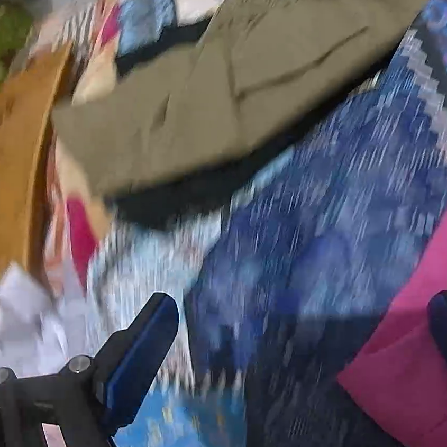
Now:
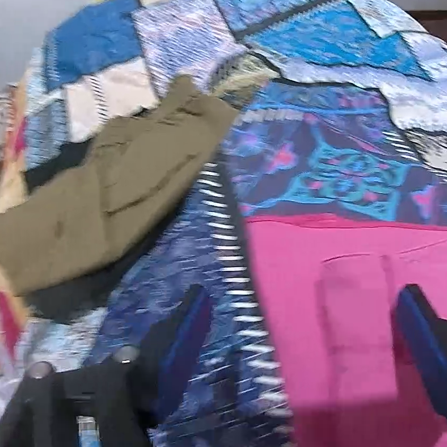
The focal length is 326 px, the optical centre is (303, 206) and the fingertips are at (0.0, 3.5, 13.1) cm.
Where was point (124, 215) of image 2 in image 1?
[261, 97]
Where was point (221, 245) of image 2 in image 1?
[443, 132]
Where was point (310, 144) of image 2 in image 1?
out of view
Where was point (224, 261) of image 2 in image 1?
out of view
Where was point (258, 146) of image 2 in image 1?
out of view
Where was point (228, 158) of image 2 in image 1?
[433, 32]
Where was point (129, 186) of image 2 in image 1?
[268, 64]
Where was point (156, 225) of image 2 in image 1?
[310, 111]
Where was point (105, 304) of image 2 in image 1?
[221, 214]
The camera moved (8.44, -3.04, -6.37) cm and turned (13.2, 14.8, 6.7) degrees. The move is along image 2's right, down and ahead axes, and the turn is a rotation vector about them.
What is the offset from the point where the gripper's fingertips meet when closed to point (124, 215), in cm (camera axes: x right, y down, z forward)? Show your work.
Match in image 1: (261, 97)
Lens distortion: too large to triangulate
Depth by eye ≈ 29.9 cm
Right of the camera ≈ -18.5 cm
Down from the camera ≈ 0.9 cm
From the fingertips = (right, down, depth) − fingertips = (-18.5, 0.9, 29.9) − (0.0, 3.5, 13.1) = (-18.5, -2.6, 16.8) cm
Between the fingers? no
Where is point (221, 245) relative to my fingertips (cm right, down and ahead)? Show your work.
Match in image 1: (443, 132)
Lens distortion: too large to triangulate
Depth by eye ≈ 22.4 cm
Right of the camera ≈ -5.8 cm
Down from the camera ≈ 2.8 cm
From the fingertips = (right, down, depth) − fingertips = (-5.8, 2.8, 22.4) − (0.0, 3.5, 13.1) = (-5.8, -0.7, 9.3) cm
Between the fingers? no
